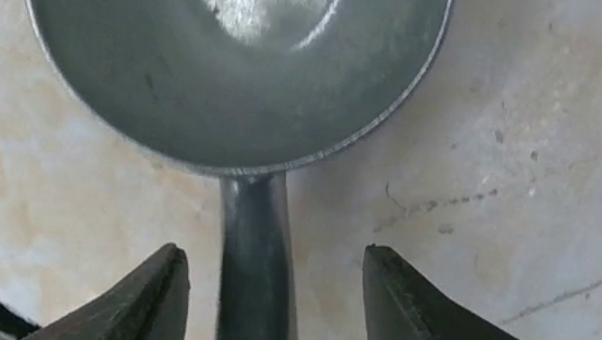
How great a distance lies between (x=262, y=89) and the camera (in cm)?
14.4

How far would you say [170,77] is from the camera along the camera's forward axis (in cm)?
13.8

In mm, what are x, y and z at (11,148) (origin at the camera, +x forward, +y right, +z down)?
(174, -78, -6)

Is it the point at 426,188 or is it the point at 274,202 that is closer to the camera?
the point at 274,202

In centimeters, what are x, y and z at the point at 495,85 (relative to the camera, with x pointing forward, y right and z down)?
(15.5, 4.6, -2.0)

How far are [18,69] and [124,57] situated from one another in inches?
1.97

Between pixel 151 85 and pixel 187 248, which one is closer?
pixel 151 85

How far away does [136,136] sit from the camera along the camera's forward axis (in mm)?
124

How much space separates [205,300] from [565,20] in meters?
0.117

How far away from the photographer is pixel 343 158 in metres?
0.165

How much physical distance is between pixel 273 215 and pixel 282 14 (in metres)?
0.049

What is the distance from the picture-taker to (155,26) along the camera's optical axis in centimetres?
14.4

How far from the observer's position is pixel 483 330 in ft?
0.313

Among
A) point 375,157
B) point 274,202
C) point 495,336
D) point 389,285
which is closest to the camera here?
point 495,336

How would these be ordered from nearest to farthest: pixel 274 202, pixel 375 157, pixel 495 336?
1. pixel 495 336
2. pixel 274 202
3. pixel 375 157

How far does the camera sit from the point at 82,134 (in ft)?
0.559

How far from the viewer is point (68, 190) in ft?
0.578

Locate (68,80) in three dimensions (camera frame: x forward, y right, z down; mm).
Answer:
(122, -44, -17)

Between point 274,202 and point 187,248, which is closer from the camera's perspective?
point 274,202

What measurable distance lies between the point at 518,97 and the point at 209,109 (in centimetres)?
7.4

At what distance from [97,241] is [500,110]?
0.368 feet

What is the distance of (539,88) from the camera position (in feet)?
0.506
